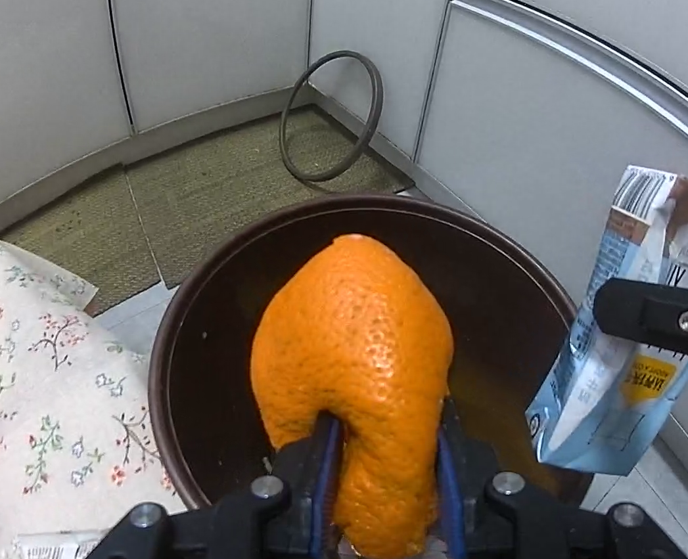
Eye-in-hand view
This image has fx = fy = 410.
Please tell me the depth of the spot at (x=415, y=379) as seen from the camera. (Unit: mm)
The depth is 94 mm.
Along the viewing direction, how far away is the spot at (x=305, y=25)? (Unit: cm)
Looks like 73.9 cm.
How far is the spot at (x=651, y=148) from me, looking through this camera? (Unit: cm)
It's 29.8 cm away.
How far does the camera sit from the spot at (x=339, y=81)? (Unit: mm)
Estimated at 743 mm.
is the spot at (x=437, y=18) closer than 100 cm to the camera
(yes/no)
yes
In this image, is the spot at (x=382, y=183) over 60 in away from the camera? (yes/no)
no
